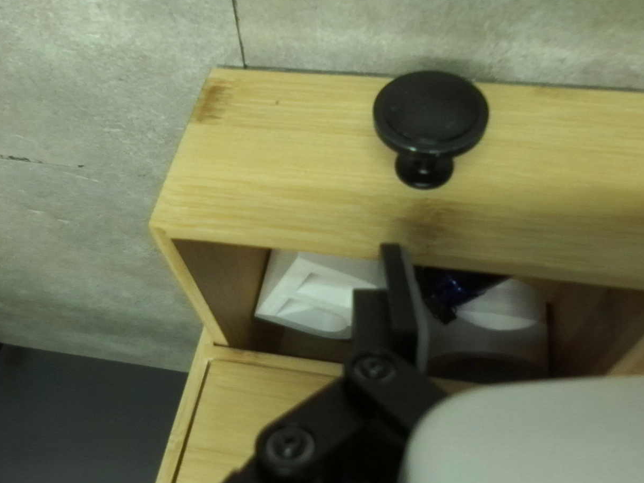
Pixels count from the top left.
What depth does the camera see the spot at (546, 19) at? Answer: roughly 17.4 cm
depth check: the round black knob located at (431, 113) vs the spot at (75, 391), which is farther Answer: the spot at (75, 391)
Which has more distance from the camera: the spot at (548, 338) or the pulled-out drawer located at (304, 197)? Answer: the spot at (548, 338)
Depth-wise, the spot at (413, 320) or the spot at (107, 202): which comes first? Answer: the spot at (413, 320)
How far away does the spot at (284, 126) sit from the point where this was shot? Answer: roughly 18.4 cm
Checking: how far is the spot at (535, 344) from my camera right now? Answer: roughly 26.2 cm
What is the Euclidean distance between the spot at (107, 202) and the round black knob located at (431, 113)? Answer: roughly 21.5 cm
